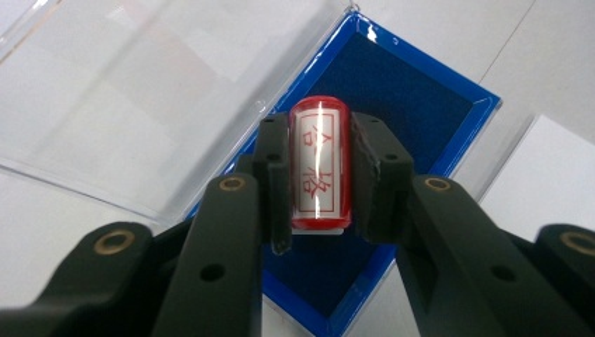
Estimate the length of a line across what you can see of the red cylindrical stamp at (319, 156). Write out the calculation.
Actual size: about 4.6 cm
Opposite edges: (318, 96), (322, 229)
Size in pixels = sqrt((322 - 318)^2 + (229 - 96)^2) = 133 px
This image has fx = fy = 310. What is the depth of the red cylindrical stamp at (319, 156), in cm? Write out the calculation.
Distance from the camera = focal length * actual size / size in pixels = 310 * 4.6 / 133 = 10.7 cm
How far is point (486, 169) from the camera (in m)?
0.147
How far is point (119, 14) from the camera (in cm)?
17.5
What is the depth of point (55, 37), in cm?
17.6
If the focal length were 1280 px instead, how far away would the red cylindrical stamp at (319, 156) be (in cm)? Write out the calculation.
Distance from the camera = focal length * actual size / size in pixels = 1280 * 4.6 / 133 = 44.3 cm
